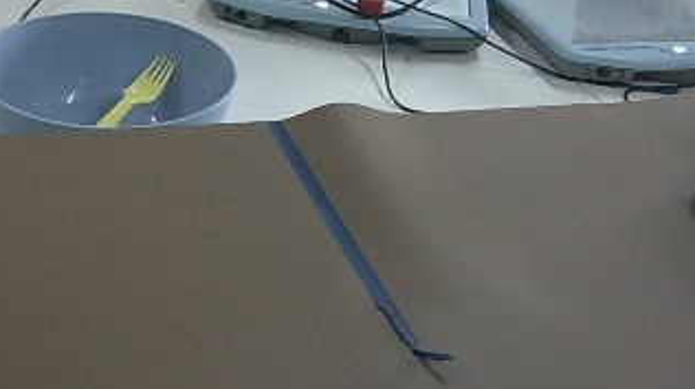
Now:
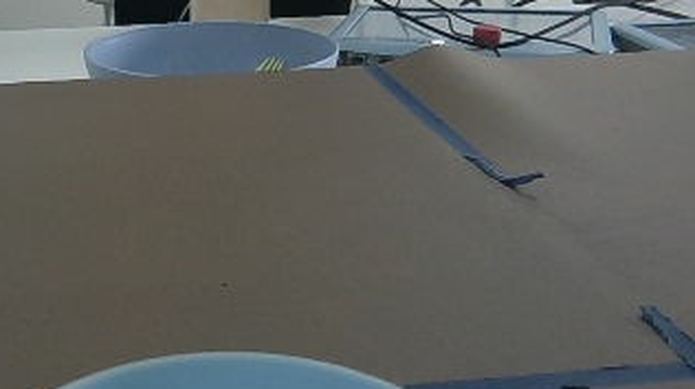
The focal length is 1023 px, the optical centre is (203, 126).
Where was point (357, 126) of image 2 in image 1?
[269, 239]
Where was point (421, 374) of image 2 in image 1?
out of view
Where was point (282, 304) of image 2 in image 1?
out of view
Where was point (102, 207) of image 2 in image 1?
out of view
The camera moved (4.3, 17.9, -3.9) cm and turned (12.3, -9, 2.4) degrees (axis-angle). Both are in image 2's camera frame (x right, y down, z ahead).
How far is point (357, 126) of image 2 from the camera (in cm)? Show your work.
In image 1: (269, 239)
Lens distortion: small
Corrected for the turn = (269, 239) rotated by (-12.3, 9, -2.4) degrees = (451, 470)
Parallax in y = 470 - 126 = 344 px
Pixels from centre = 470 - 126 = 344 px
Depth = (focal length × move down - pixels from centre × move ahead) / parallax = (1023 × 17.9 - 344 × (-3.9)) / 344 = (18311.7 - (-1341.6)) / 344 = 19653.3 / 344 = 57.1 cm
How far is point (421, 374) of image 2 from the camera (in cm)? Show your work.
In image 1: out of view, so can't triangulate
Estimated depth ≈ 32.5 cm
